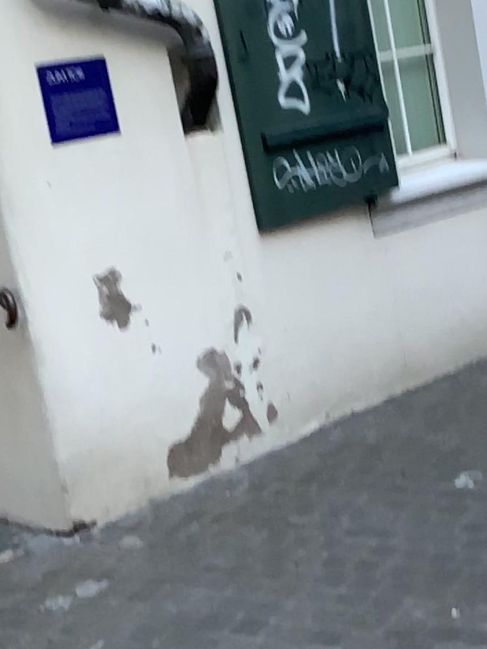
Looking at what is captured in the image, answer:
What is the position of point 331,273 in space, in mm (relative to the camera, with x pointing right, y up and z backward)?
(364, 212, -4789)

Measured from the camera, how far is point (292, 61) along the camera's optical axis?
4.58 metres

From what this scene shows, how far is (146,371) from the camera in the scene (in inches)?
167

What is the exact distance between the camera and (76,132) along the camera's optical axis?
401 cm

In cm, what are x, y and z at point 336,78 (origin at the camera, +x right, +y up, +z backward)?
(38, 102, -470)

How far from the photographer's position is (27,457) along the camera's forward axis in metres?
4.39

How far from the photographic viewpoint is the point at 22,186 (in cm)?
391

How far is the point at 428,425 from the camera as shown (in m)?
4.48

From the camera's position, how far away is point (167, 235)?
428cm

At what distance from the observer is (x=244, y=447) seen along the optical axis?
14.9ft

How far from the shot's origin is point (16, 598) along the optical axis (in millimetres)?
3587

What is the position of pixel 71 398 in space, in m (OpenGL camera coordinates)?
(-0.59, -0.25, -4.04)
